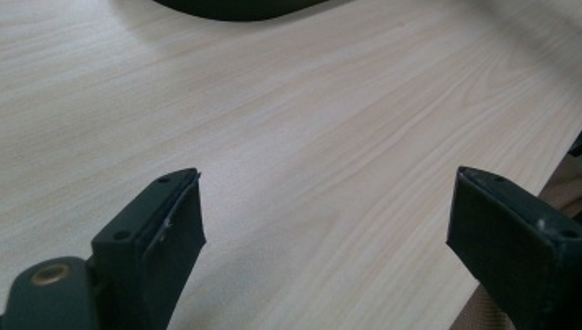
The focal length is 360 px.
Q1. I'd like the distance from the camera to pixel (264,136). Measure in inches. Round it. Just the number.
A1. 7

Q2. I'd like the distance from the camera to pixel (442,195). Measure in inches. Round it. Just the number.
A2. 8

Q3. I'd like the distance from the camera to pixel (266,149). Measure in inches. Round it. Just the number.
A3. 7

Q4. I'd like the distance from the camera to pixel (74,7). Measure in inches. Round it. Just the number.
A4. 7

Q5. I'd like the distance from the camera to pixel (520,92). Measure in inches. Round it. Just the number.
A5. 11

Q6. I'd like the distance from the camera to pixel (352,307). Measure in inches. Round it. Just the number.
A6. 6

